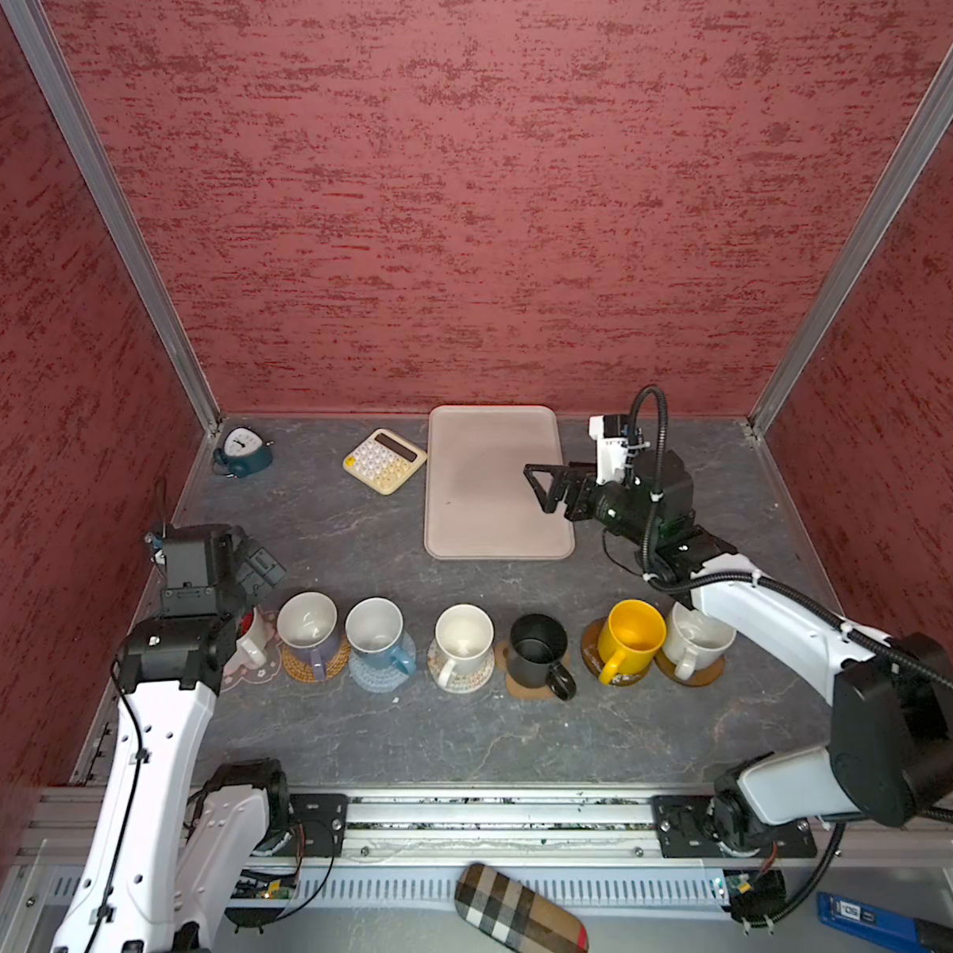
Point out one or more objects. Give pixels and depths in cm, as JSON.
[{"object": "paw shaped cork coaster", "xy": [517, 692], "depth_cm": 87.1}, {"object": "yellow mug", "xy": [630, 635], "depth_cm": 90.0}, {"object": "multicolour woven coaster", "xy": [461, 681], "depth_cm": 87.5}, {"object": "black mug", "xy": [537, 642], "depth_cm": 90.1}, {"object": "white speckled mug", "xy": [692, 644], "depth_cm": 81.4}, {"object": "brown round coaster", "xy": [702, 678], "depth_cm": 86.9}]
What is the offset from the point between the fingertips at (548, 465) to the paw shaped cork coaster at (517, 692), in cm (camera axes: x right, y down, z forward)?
-4.2, 34.4, 3.1
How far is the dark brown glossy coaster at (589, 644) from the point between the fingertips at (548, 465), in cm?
30.3
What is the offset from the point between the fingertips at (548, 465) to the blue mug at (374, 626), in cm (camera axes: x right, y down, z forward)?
-26.1, 24.8, 4.7
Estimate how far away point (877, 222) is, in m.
0.911
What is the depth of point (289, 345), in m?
1.127
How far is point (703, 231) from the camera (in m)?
0.940
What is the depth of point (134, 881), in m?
0.399
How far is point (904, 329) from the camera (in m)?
0.871
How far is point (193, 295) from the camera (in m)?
1.052
